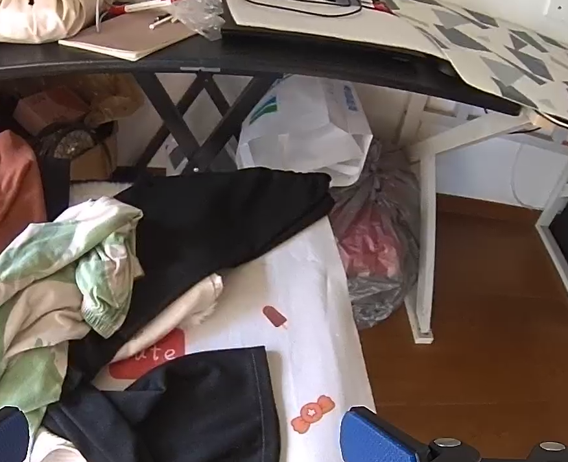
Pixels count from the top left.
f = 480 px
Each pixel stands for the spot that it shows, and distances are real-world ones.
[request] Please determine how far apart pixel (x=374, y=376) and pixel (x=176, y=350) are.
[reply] 79.8 cm.
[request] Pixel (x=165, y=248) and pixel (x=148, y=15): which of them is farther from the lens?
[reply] Pixel (x=148, y=15).
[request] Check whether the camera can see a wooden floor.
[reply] Yes.
